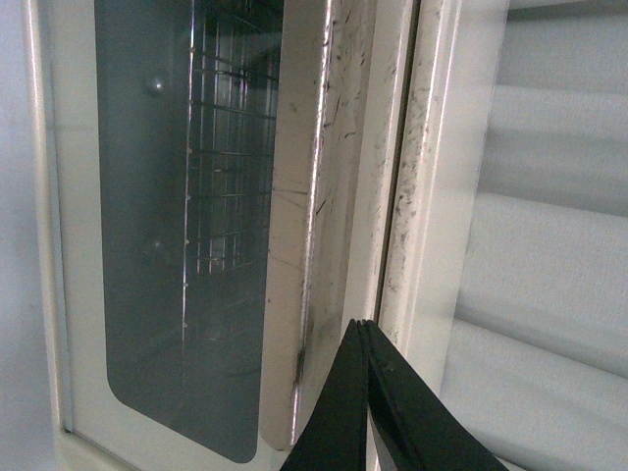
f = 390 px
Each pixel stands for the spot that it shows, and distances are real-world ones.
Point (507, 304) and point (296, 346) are 23.9 centimeters apart.
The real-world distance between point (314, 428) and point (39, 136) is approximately 17.0 centimeters.
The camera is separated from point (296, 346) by 9.9 centimeters.
